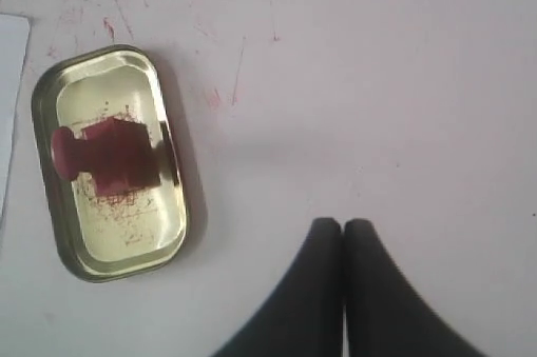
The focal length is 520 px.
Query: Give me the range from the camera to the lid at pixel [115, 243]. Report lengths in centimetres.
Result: About 30.6 centimetres.
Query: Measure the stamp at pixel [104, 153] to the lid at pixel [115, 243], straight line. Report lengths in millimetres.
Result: About 57 millimetres, straight-line.
